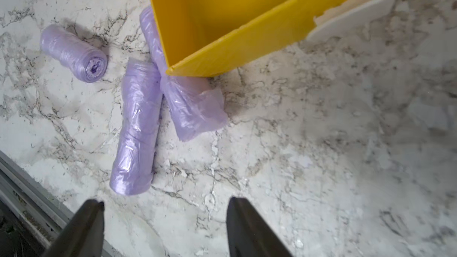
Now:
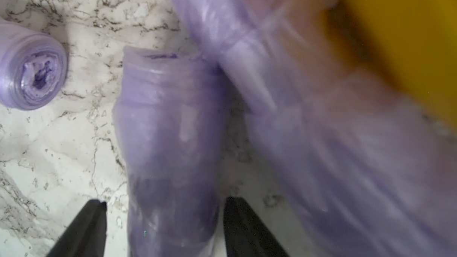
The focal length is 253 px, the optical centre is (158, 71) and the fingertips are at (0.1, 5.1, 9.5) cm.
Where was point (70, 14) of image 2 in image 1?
[112, 42]
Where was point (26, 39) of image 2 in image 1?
[91, 50]
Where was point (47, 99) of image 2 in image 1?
[95, 79]
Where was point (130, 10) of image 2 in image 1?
[137, 43]
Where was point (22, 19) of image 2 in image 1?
[89, 41]
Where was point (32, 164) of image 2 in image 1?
[79, 117]
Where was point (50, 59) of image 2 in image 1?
[100, 60]
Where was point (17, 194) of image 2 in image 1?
[67, 136]
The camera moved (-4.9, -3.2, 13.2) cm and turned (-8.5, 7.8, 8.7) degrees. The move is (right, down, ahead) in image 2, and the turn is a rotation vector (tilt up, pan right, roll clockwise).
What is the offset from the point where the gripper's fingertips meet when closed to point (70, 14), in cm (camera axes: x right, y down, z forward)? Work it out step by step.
In image 1: (112, 42)
Lens distortion: small
With the camera's turn undone = (112, 42) rotated by (8.5, -7.8, -8.7) degrees = (66, 12)
Parallax in x = 66 − 70 = -4 px, too small to triangulate
Depth ≈ 13.0 cm
Right of the camera ≈ -4.5 cm
Down from the camera ≈ -2.7 cm
Offset = (right, down, depth) − fingertips = (-4.5, -2.7, 13.0) − (0.1, 5.1, 9.5) = (-4.6, -7.8, 3.5) cm
Would closing now pinch that exact spot? no
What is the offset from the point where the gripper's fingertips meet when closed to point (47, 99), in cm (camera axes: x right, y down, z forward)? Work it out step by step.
In image 1: (95, 79)
Lens distortion: small
With the camera's turn undone = (95, 79) rotated by (8.5, -7.8, -8.7) degrees = (56, 54)
Parallax in y = 54 − 99 = -45 px
Pixels from centre = 54 − 71 = -17 px
Depth = (focal length × move down − pixels from centre × move ahead) / parallax = (253 × (-3.2) − (-17) × 13.2) / (-45) = (-809.6 − (-224.4)) / (-45) = -585.2 / (-45) = 13.0 cm
Right of the camera = (x − centre x) × depth / focal length = (47 − 158) × 13.0 / 253 = -5.7 cm
Down from the camera = (y − centre y) × depth / focal length = (99 − 71) × 13.0 / 253 = 1.4 cm
Offset = (right, down, depth) − fingertips = (-5.7, 1.4, 13.0) − (0.1, 5.1, 9.5) = (-5.8, -3.7, 3.5) cm
Would closing now pinch that exact spot? no
